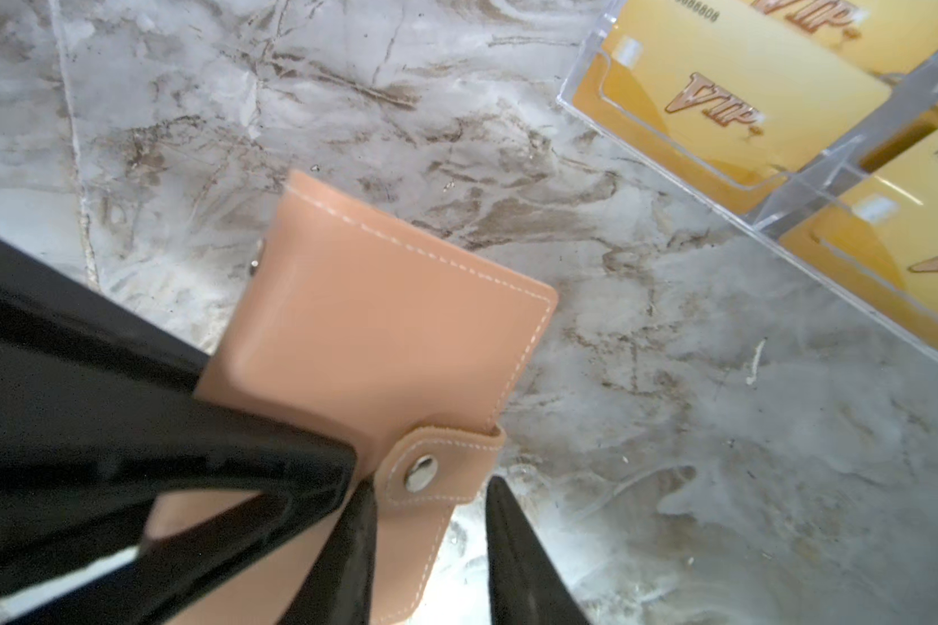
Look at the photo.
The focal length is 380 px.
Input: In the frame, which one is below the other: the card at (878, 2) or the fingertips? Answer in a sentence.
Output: The fingertips appear below the card at (878, 2) in the frame.
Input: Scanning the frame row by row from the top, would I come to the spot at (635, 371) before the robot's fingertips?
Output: Yes.
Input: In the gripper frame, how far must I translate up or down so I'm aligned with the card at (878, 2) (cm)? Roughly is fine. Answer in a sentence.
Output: Seen from the wrist camera, the card at (878, 2) sits off the gripper axis vertically, at 11 centimeters up.
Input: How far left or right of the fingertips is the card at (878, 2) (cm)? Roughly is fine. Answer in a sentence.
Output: Taken left-right from the claw, the card at (878, 2) is located 13 centimeters to the right.
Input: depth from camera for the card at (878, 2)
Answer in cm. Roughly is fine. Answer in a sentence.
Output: The estimated depth of the card at (878, 2) from the camera is 12 centimeters.
